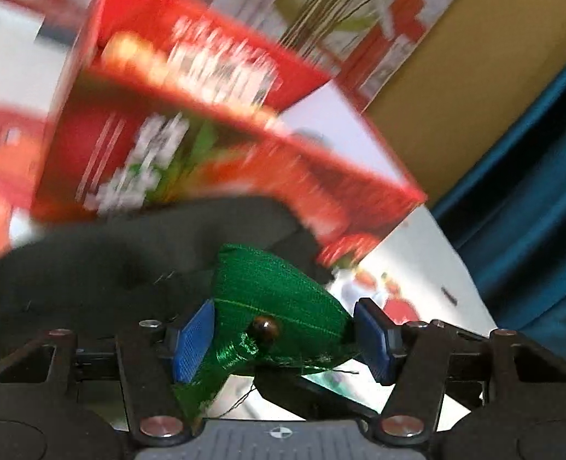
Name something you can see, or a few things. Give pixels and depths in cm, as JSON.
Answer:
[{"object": "red open box", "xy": [202, 130], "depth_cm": 20.5}, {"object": "green fabric pouch", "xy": [278, 306], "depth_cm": 14.2}]

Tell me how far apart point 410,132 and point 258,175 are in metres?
0.714

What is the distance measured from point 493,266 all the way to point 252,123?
0.629 meters

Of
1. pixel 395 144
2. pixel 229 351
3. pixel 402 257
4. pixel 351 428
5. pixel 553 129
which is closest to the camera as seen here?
pixel 351 428

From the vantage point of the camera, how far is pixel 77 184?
0.200 m

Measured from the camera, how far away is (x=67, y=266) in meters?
0.165

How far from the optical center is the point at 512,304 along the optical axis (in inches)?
25.15

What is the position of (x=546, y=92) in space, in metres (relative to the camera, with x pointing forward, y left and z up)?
(0.693, -0.563, 0.286)

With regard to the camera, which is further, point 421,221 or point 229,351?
point 421,221

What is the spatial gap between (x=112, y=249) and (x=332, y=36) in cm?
65.6

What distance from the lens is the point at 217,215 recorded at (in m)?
0.226

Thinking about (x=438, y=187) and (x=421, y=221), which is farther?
(x=438, y=187)

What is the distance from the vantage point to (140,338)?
0.300ft

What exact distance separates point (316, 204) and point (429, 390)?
0.708ft

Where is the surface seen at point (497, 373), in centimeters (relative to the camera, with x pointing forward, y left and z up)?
(7.2, -4.4, -3.0)

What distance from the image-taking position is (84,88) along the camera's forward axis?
16.3 centimetres

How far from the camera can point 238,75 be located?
0.427 meters

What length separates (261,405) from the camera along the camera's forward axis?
0.236 meters
